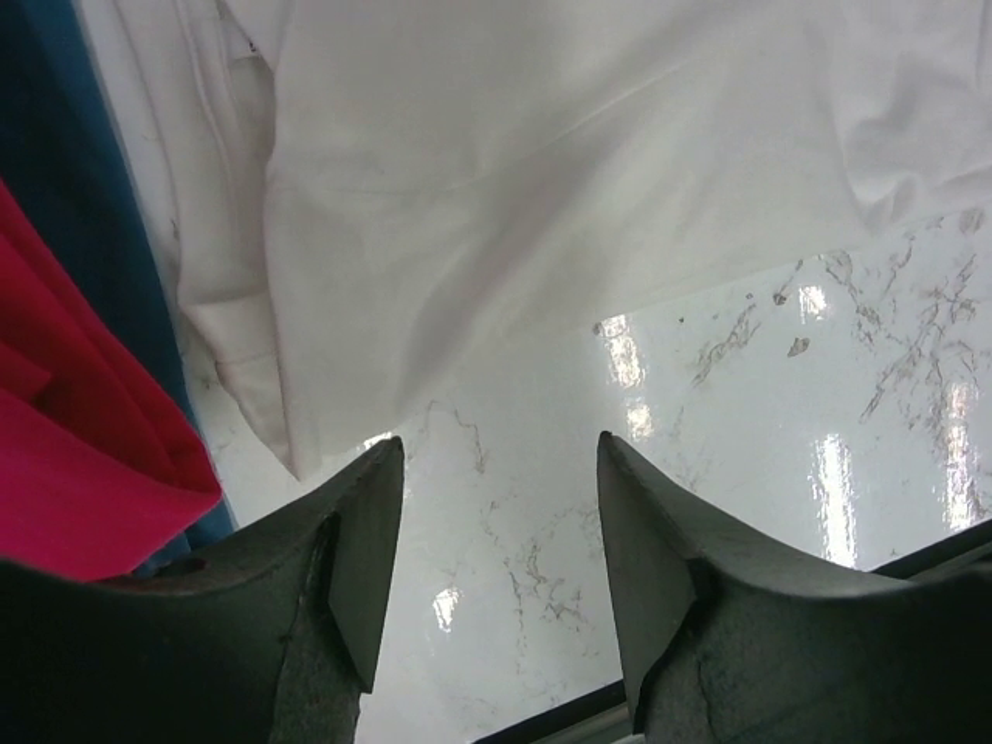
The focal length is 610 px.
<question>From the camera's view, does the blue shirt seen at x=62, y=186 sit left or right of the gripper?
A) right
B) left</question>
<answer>B</answer>
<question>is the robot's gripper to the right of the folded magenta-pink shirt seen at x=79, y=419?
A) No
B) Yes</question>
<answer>B</answer>
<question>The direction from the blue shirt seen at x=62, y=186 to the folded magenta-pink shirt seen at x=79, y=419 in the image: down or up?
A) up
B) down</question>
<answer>B</answer>
